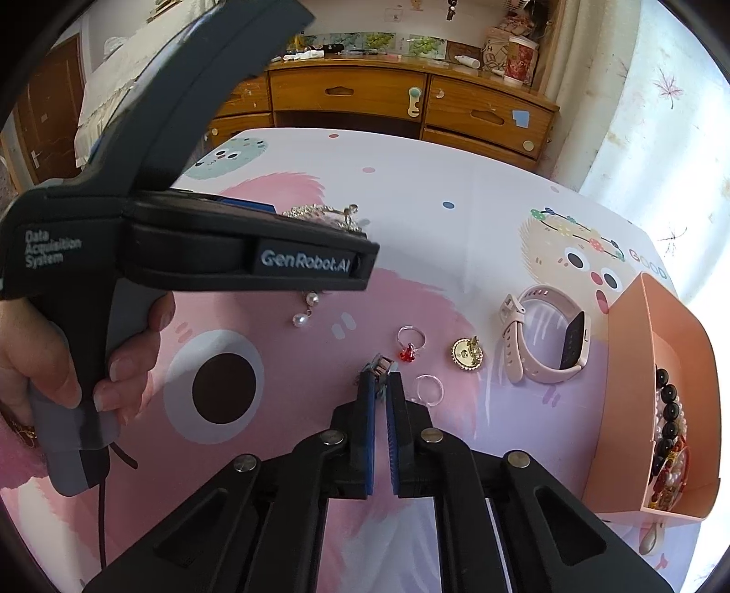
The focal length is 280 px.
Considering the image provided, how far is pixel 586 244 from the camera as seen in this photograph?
22.7cm

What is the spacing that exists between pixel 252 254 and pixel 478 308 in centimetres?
14.4

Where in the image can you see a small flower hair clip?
(380, 363)

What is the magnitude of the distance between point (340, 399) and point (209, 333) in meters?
0.091

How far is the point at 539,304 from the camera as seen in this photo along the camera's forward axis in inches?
7.00

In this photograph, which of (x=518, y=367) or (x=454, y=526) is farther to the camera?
(x=518, y=367)

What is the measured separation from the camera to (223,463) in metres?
0.110

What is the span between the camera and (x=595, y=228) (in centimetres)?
24.8

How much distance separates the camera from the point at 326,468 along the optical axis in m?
0.072

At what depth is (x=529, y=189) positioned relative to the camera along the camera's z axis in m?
0.273

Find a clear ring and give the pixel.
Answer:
(430,388)

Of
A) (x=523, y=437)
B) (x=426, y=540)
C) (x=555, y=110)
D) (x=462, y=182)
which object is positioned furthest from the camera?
(x=555, y=110)

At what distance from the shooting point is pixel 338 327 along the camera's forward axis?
0.159 metres

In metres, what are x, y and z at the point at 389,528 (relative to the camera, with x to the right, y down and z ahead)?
(0.007, 0.102, 0.100)

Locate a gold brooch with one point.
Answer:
[464,354]

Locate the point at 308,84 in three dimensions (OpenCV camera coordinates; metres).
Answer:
(-0.208, -0.706, 0.651)

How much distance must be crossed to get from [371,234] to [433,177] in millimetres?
117

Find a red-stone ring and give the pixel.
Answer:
(409, 343)

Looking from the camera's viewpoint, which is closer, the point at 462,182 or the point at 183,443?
the point at 183,443

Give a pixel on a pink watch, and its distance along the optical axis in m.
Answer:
[540, 339], 0.161 m

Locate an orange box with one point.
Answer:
(631, 379)

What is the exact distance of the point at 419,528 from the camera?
10.0 cm

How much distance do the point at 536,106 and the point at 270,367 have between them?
32.87 inches
